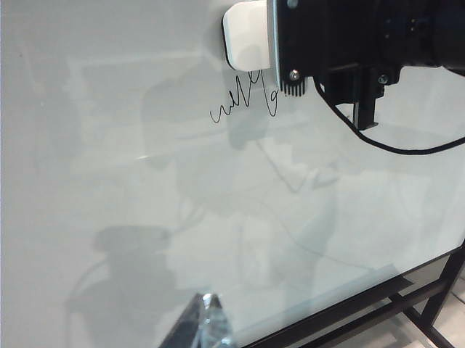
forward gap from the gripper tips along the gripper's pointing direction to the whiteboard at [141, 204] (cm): 26
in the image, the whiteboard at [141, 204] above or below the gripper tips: above
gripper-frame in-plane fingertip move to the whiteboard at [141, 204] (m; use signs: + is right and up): [-0.11, -0.14]
